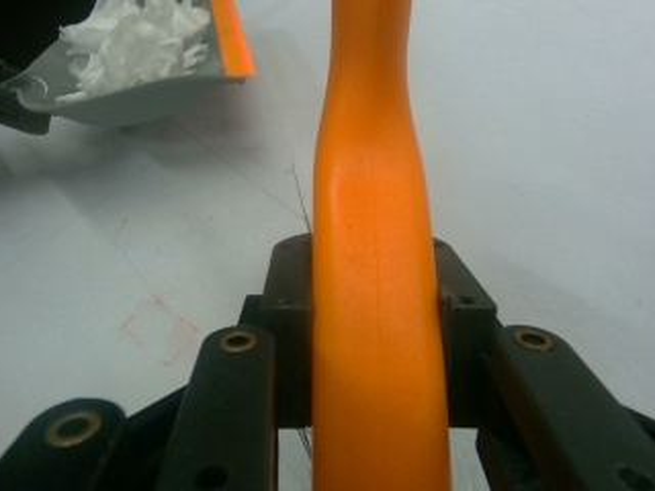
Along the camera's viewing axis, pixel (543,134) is 260 mm out.
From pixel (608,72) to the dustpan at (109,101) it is 303 mm.
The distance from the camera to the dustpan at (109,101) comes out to 257 mm.
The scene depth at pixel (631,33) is 292 mm.
